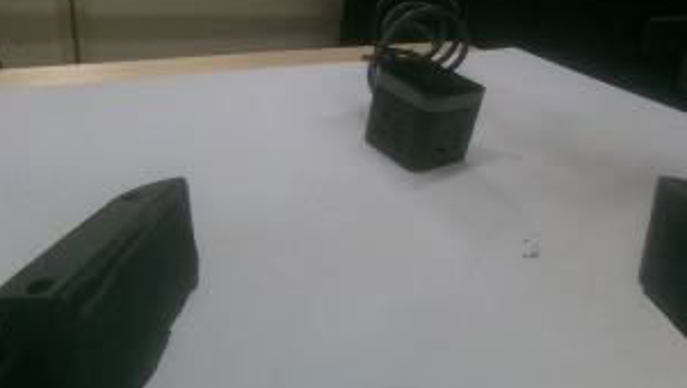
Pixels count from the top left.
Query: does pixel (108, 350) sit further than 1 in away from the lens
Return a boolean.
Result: True
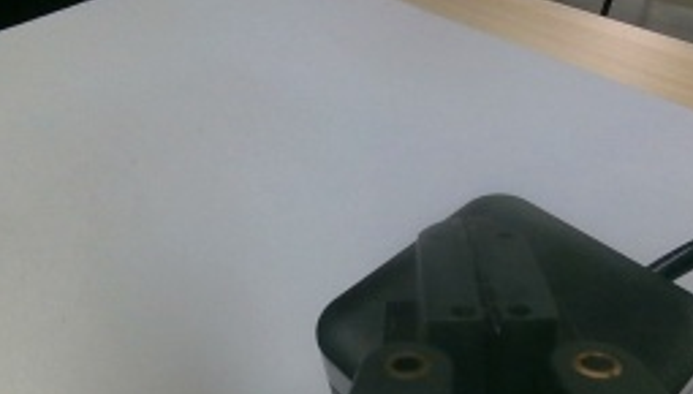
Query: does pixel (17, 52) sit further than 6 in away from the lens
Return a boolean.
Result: True
